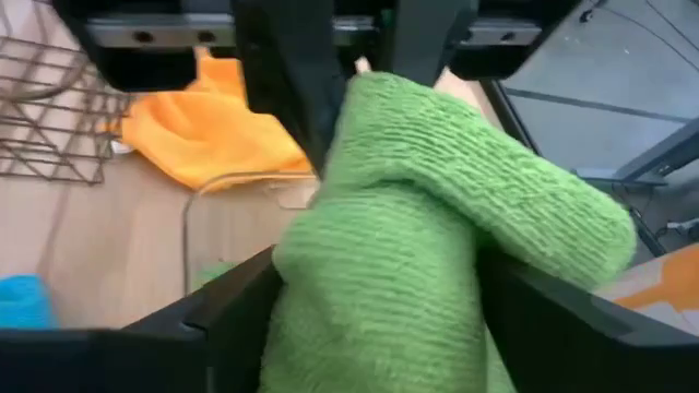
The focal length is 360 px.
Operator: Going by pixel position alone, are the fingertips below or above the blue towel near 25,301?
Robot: Above.
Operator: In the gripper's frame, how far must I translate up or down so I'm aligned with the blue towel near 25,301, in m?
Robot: Down 0.072 m.
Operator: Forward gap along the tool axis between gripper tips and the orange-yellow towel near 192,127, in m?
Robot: 0.230 m.
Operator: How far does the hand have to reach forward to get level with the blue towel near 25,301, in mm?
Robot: 74 mm.
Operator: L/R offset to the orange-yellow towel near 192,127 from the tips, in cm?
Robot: Left 15.7 cm.
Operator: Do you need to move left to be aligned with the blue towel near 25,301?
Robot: Yes.
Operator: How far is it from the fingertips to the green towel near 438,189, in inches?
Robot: 1.4 in.
